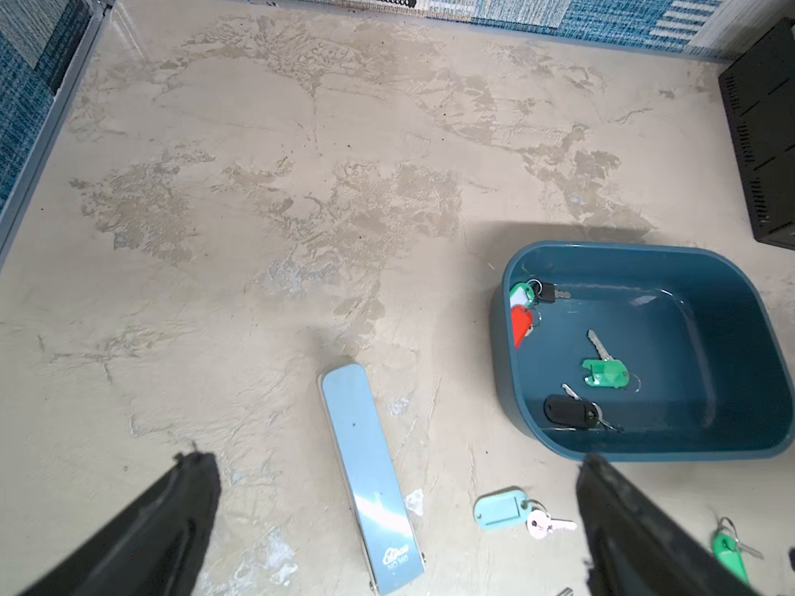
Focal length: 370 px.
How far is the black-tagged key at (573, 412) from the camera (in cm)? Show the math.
Actual size ≈ 5.0 cm
Edge pixels: (544, 406), (598, 418)
Apparent size = √((598 - 544)² + (418 - 406)²) = 55 px
Depth = focal length · actual size / apparent size = 370 · 5.0 / 55 = 33.6 cm
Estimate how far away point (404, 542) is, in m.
0.246
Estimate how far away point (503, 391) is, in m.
0.319
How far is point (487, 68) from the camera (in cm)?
48.9
